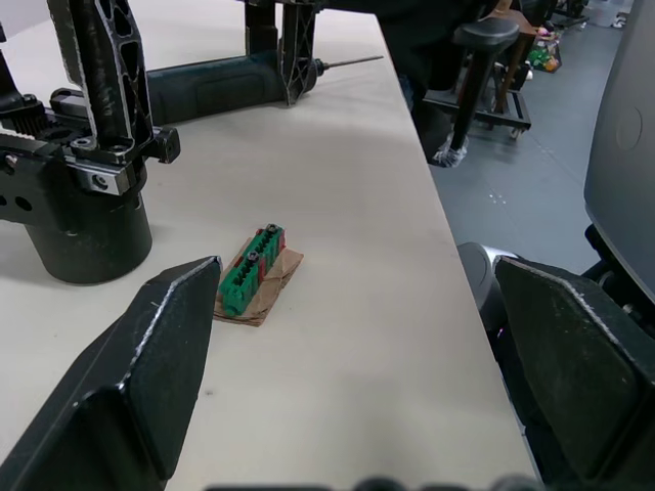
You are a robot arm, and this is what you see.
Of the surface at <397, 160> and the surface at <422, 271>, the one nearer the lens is the surface at <422, 271>.
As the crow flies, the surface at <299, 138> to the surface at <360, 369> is 19.3cm.
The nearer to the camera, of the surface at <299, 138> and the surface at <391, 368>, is the surface at <391, 368>.
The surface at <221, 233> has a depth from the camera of 21.3cm.
